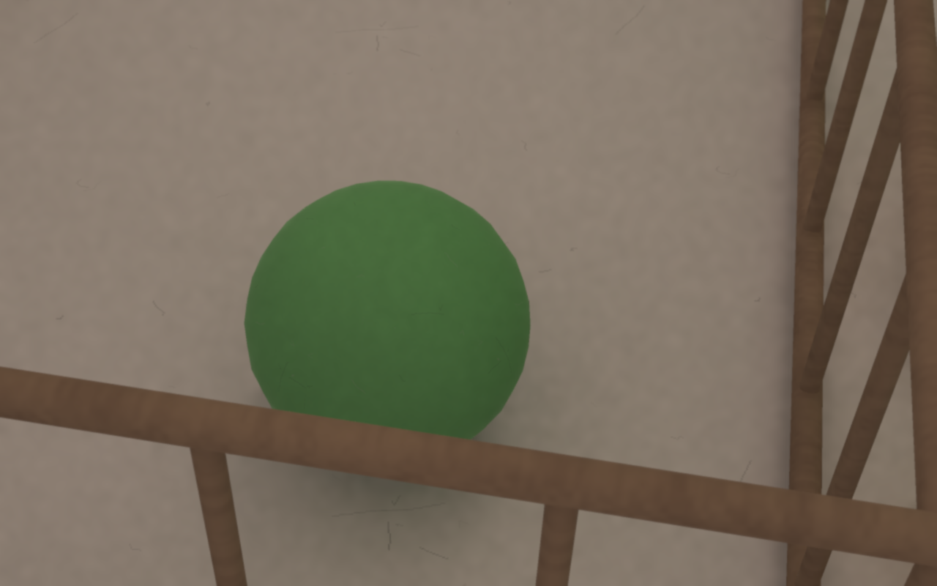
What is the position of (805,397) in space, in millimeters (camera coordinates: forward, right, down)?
(304, 71, 22)

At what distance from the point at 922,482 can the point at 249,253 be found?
0.196m

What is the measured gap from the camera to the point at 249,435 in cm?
18.0

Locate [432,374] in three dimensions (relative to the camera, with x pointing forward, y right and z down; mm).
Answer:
(262, -7, 15)

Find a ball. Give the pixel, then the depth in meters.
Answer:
[389, 312], 0.259 meters

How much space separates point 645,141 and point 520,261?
0.179 feet

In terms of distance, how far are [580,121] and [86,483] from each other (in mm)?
158

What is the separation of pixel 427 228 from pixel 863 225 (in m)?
0.081

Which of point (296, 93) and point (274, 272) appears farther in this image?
point (296, 93)

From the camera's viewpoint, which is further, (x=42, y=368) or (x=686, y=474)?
(x=42, y=368)

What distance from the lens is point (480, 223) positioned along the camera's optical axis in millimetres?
278

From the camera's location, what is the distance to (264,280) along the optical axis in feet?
0.894

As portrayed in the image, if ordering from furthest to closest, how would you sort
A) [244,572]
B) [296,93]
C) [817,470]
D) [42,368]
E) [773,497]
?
1. [296,93]
2. [42,368]
3. [817,470]
4. [244,572]
5. [773,497]

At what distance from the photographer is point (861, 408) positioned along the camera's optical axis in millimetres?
233

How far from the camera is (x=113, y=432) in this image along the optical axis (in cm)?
18.3

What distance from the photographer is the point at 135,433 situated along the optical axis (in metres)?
0.182

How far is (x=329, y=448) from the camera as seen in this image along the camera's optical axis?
0.179 meters

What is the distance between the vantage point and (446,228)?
0.883 feet
